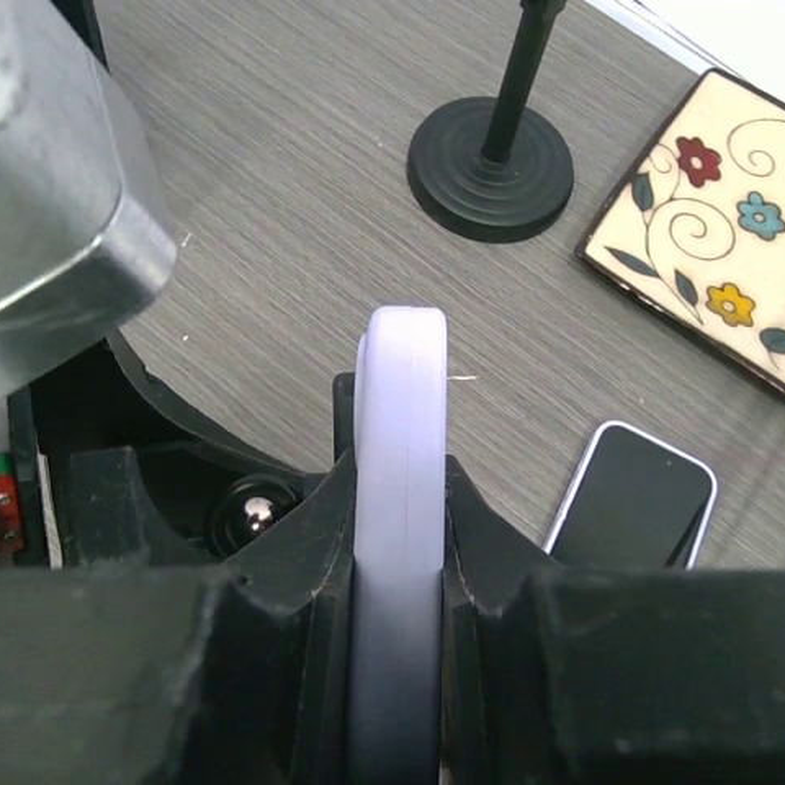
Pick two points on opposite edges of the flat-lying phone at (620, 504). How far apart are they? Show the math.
Real size ≈ 7.6 cm
Edge pixels: (571, 483), (701, 540)
Size in the image = √((701 - 571)² + (540 - 483)²) = 142 px
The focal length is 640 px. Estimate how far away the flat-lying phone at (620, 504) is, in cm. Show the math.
Depth = focal length × real size / size in the image = 640 × 7.6 / 142 = 34.3 cm
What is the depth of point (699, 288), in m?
0.40
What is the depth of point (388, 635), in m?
0.09
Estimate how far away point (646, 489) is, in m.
0.36
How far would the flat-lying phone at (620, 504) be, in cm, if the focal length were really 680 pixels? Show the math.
Depth = focal length × real size / size in the image = 680 × 7.6 / 142 = 36.4 cm
